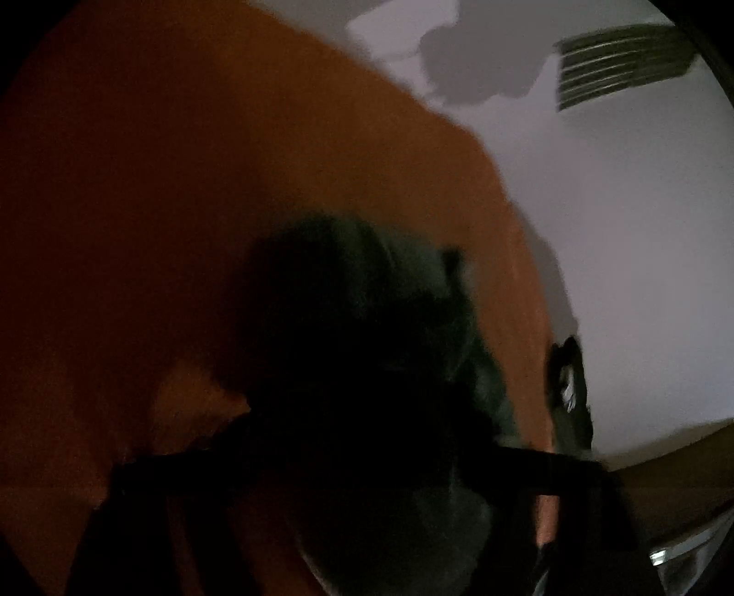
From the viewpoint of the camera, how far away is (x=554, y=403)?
61.5 centimetres

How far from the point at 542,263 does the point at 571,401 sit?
22.81 inches

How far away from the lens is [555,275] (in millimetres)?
946

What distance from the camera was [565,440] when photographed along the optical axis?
622 mm

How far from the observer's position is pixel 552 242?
2.978 feet

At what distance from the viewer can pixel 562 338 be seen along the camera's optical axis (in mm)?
1010

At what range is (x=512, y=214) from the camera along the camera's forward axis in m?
0.870

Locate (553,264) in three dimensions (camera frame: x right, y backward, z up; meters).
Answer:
(0.748, -0.934, 0.175)

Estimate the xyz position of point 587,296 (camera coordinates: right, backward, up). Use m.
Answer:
(0.899, -0.887, 0.049)

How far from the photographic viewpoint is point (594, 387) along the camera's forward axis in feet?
3.199

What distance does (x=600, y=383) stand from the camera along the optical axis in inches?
37.49

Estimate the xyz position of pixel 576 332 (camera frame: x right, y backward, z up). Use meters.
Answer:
(0.902, -0.962, -0.102)

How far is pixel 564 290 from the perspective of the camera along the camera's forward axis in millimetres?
944
